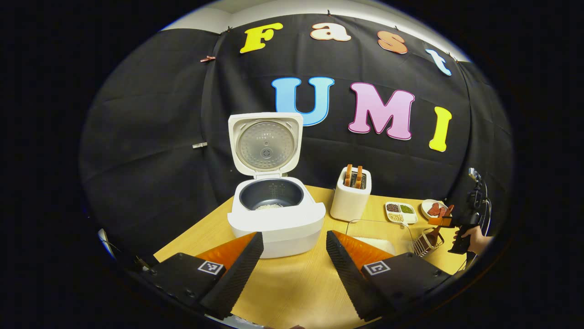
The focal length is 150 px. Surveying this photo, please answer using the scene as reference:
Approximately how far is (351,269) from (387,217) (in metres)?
0.58

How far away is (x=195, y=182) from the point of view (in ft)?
2.60

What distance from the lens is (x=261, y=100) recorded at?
0.71 metres

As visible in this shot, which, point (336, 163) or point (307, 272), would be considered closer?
point (307, 272)

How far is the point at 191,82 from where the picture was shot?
58.0 cm

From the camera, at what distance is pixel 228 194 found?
37.11 inches

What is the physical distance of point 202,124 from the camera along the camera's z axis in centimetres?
76.7

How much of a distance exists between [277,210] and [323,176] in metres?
0.52

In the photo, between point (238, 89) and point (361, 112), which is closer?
point (361, 112)

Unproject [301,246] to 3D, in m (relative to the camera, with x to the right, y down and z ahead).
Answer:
(0.021, 0.224, 0.314)

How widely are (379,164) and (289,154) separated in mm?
483

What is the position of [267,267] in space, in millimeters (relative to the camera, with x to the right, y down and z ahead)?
(-71, 317, 313)

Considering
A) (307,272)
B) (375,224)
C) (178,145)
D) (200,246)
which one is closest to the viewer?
(307,272)

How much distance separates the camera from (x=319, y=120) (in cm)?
68.2

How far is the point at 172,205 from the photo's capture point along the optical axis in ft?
2.09

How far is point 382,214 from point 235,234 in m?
0.58

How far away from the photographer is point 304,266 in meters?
0.32
